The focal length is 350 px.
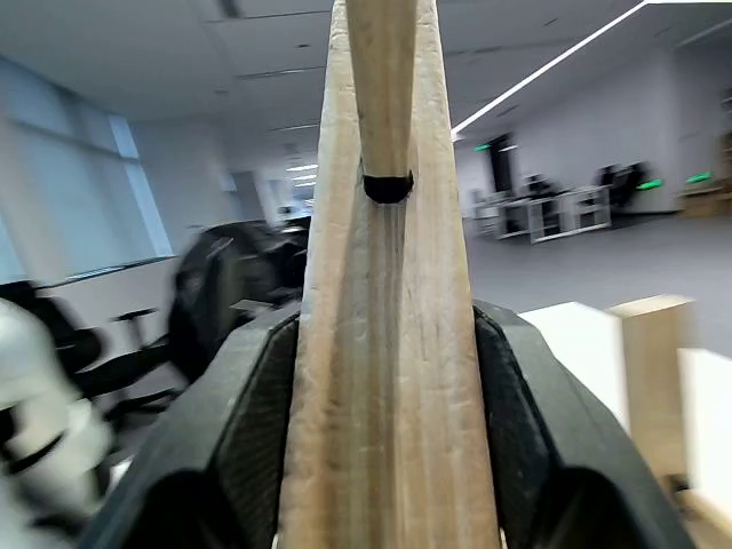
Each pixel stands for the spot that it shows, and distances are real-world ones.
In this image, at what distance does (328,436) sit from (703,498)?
0.231 m

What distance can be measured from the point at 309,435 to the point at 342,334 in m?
0.023

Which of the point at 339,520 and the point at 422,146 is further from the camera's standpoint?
the point at 422,146

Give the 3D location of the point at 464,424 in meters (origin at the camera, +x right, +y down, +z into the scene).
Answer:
(0.019, 0.028, 0.073)

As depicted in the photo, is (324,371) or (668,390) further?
(668,390)

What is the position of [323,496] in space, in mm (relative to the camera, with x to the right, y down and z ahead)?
(-10, 42, 72)

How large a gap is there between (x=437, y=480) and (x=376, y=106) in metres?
0.079

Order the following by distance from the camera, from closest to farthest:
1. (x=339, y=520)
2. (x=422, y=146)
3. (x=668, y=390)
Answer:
(x=339, y=520) → (x=422, y=146) → (x=668, y=390)

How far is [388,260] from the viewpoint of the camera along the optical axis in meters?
0.091

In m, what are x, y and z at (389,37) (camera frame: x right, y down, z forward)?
(0.003, -0.047, 0.065)

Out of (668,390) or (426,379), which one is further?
(668,390)

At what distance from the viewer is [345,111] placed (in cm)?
10.9

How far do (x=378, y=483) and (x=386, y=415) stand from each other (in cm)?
1.3

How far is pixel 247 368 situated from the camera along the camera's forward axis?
0.066 m

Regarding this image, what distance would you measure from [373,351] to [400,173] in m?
0.045

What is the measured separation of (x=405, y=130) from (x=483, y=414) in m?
0.065

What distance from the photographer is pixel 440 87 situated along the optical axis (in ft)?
0.359

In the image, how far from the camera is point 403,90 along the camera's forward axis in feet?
0.240

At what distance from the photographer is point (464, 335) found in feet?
0.260

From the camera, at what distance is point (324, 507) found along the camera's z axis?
71mm

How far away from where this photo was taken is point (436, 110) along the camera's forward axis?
0.104 m

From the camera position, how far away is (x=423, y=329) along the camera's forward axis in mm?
81

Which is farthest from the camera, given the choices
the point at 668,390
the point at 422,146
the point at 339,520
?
the point at 668,390
